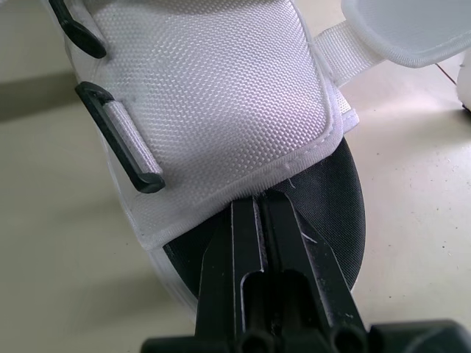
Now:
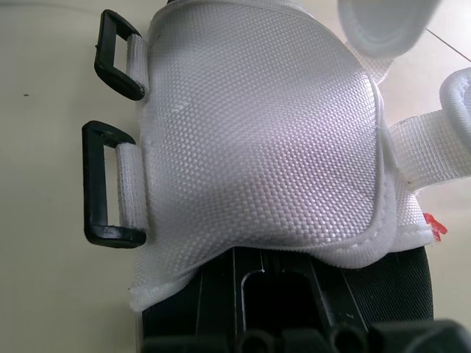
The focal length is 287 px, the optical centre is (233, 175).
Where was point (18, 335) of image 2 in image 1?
out of view
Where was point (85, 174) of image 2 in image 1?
on the gripper
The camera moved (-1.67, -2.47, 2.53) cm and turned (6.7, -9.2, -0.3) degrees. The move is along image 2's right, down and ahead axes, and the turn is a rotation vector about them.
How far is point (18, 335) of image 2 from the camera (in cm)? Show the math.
Match in image 1: out of view, so can't triangulate
Depth by eye ≈ 10.2 cm
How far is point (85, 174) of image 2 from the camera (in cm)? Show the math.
Match in image 1: it moves with the camera, so can't triangulate
Depth by eye ≈ 7.2 cm
